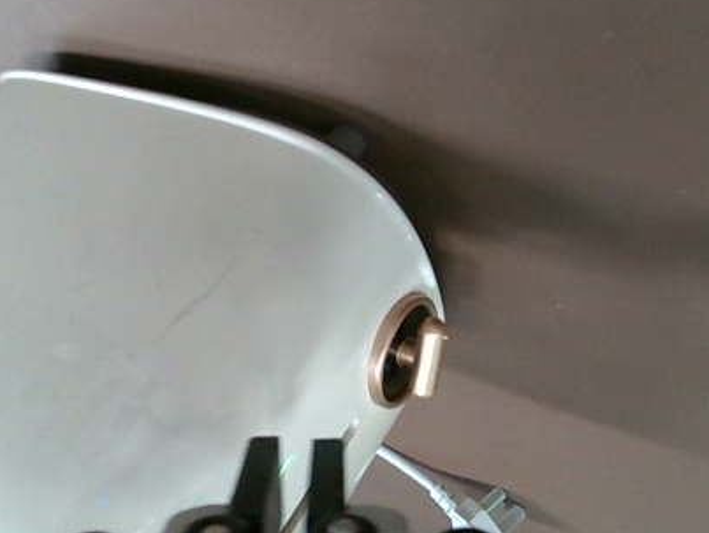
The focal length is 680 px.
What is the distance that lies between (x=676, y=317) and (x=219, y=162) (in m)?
0.144

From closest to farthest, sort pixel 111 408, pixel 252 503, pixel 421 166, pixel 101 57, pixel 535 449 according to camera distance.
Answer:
pixel 252 503
pixel 111 408
pixel 421 166
pixel 101 57
pixel 535 449

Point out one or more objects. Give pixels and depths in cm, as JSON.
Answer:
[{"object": "toaster", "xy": [108, 335], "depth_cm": 17.7}]

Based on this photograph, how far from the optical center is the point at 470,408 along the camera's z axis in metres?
0.337

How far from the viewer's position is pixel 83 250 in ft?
0.642

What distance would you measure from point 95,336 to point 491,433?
228mm

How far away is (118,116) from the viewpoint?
22.8 cm

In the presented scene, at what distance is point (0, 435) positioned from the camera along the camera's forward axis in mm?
166

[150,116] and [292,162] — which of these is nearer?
[292,162]

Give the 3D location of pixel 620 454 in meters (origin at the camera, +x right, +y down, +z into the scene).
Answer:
(0.111, 0.078, 0.289)

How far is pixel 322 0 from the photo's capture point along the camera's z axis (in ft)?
0.590

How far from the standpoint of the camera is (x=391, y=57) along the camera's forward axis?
7.19 inches

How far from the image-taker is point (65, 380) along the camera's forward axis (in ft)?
0.563

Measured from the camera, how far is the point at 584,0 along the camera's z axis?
0.141 metres

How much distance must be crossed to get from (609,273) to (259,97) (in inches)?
4.99

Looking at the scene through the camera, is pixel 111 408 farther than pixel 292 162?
No

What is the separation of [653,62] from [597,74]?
1.3 centimetres

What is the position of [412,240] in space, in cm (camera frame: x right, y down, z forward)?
(1.7, -0.8, 20.6)
